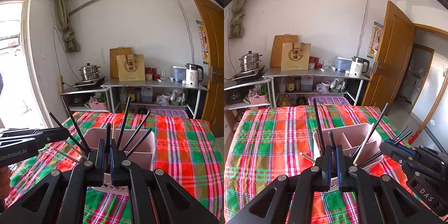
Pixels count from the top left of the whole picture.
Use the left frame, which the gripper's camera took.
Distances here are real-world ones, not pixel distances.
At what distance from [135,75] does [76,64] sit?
1039 mm

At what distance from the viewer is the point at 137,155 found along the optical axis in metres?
0.19

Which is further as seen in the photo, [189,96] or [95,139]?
[189,96]

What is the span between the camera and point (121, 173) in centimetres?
7.0

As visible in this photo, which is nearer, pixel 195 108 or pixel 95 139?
pixel 95 139

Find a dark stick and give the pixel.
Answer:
(108, 131)

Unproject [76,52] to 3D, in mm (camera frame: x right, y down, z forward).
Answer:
(-567, -979, 1476)

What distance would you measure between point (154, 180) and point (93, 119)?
508 mm

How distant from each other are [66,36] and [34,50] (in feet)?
1.95

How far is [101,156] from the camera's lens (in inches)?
3.45

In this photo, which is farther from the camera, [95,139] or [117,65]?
[117,65]

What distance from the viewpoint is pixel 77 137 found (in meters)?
0.43

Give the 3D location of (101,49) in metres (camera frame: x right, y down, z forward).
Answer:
(-0.149, -0.926, 1.379)

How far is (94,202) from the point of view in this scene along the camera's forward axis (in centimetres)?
18.9

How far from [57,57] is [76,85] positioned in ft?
1.77

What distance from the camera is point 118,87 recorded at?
4.573 feet

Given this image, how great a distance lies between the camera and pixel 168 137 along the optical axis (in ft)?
1.18

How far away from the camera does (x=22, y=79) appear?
6.931ft
